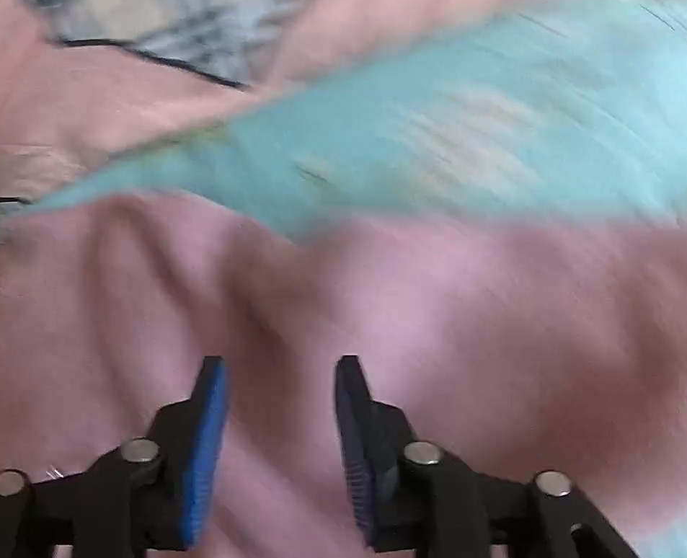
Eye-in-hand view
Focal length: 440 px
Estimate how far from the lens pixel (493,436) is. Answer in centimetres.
16.0 centimetres
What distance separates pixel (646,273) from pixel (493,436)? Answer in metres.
0.097 metres
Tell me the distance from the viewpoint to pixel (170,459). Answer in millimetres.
77 millimetres
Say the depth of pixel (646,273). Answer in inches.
6.4 inches
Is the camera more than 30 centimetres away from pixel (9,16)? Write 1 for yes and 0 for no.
0
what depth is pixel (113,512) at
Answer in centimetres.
5.9 centimetres
